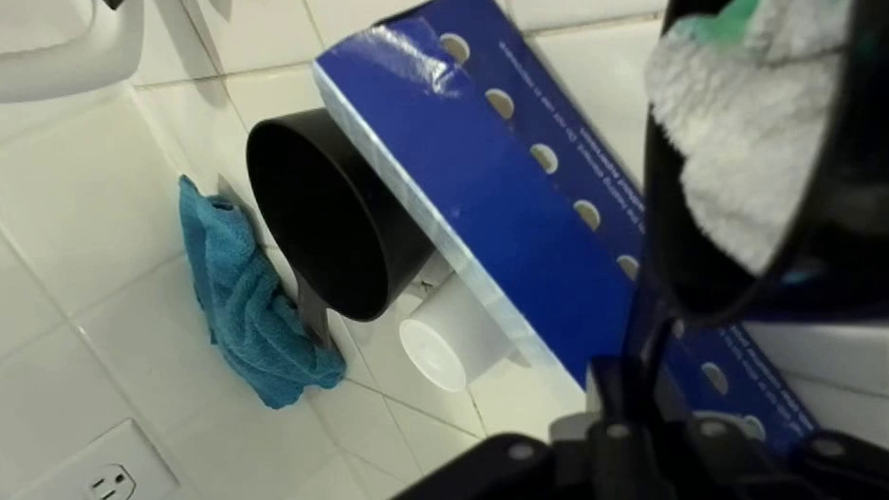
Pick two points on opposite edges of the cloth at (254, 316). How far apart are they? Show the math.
Real size ≈ 16.0 cm
Edge pixels: (179, 205), (303, 388)
Size in the image = sqrt((303 - 179)^2 + (388 - 205)^2) = 221 px
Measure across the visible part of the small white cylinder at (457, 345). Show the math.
Real size ≈ 3.8 cm
Edge pixels: (422, 302), (480, 374)
Size in the image = sqrt((480 - 422)^2 + (374 - 302)^2) = 92 px
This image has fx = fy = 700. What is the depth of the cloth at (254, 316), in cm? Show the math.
Depth = focal length * real size / size in the image = 700 * 16.0 / 221 = 50.7 cm
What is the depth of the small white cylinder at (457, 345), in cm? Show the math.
Depth = focal length * real size / size in the image = 700 * 3.8 / 92 = 28.9 cm
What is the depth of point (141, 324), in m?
0.520
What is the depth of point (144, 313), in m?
0.520
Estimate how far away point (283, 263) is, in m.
0.476
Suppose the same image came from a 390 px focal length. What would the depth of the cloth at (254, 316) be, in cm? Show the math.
Depth = focal length * real size / size in the image = 390 * 16.0 / 221 = 28.2 cm
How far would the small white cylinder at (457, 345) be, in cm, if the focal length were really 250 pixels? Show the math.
Depth = focal length * real size / size in the image = 250 * 3.8 / 92 = 10.3 cm
